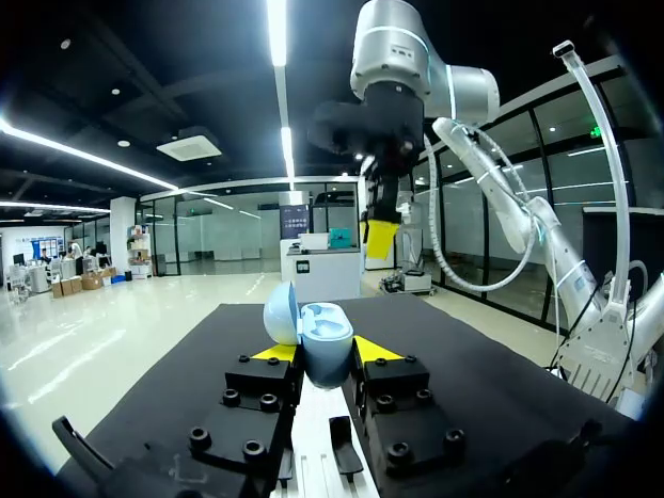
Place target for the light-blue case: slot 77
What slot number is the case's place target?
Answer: slot 77
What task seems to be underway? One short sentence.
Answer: A robot gripper is holding a small light-blue case above a dark table.
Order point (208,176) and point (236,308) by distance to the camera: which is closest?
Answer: point (236,308)
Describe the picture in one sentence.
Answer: A wrist-camera view shows a black gripper with yellow tips holding a small light-blue case over a dark table, with white robot arms and a bright, glass-walled room beyond.
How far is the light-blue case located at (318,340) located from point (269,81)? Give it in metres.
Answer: approximately 3.03 metres
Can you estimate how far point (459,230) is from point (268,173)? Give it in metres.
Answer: approximately 4.42 metres
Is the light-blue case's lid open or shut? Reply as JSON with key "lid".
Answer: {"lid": "open"}
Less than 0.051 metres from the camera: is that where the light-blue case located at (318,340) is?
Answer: no
